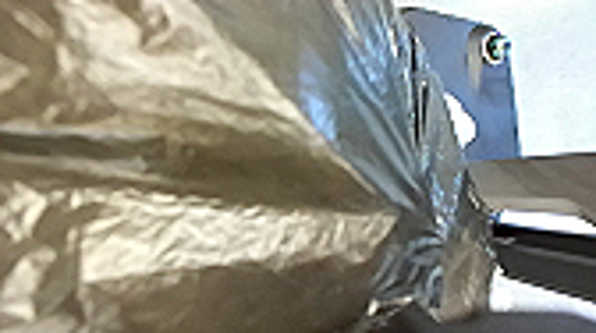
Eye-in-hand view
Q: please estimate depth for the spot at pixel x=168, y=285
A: Measured from the camera, the spot at pixel x=168, y=285 is 9.9 cm away.
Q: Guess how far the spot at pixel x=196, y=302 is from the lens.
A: Relative to the camera, the spot at pixel x=196, y=302 sits at a depth of 10.4 cm.
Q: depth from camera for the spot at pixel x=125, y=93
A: From the viewpoint of this photo, the spot at pixel x=125, y=93 is 9.4 cm away.
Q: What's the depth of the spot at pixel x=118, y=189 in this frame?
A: The camera sees the spot at pixel x=118, y=189 at a depth of 9.4 cm.
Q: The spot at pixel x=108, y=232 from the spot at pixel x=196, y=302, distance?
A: The real-world distance between the spot at pixel x=108, y=232 and the spot at pixel x=196, y=302 is approximately 3.6 cm.
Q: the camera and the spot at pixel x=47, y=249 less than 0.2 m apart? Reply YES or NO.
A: YES
